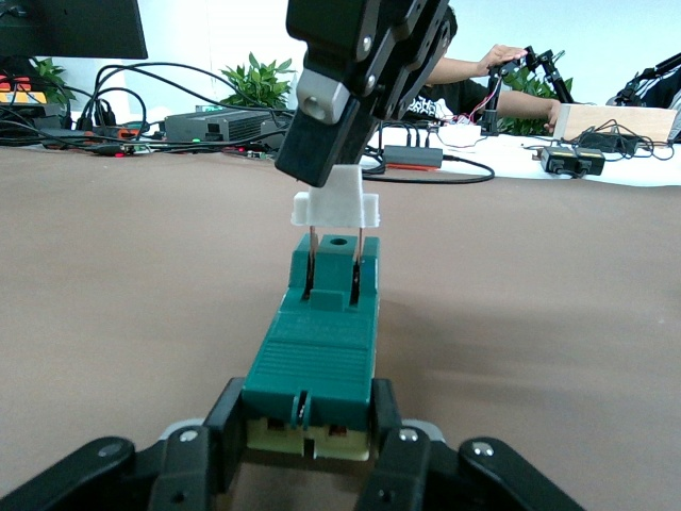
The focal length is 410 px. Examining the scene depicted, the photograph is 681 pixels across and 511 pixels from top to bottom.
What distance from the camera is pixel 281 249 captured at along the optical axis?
12.67 inches

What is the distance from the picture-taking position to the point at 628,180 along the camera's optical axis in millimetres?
658

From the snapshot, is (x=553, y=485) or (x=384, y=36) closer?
(x=553, y=485)

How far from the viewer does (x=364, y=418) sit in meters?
0.135

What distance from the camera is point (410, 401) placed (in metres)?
0.175

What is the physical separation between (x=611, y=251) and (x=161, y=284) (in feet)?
1.149

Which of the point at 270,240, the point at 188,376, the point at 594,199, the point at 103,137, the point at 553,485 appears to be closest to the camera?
the point at 553,485

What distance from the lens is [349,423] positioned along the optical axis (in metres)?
0.136

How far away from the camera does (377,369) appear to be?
194 mm

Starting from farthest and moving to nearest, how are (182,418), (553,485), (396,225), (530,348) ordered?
(396,225) > (530,348) > (182,418) > (553,485)

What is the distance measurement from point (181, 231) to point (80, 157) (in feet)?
1.332

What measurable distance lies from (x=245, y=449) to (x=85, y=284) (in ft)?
0.579

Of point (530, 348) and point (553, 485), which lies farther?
point (530, 348)

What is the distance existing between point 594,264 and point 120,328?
0.329m

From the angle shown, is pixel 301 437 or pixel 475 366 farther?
pixel 475 366

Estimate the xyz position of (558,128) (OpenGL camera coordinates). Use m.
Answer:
(0.629, 0.387, -1.199)

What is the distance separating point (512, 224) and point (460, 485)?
0.340 meters

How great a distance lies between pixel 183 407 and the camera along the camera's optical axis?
167mm

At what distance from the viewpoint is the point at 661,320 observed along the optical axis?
24.3 centimetres

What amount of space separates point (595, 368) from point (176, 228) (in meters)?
0.320

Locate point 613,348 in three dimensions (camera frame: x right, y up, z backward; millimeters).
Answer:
(142, -46, -215)

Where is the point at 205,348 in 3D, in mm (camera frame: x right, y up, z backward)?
(-68, -44, -204)

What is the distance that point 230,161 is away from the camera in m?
0.632
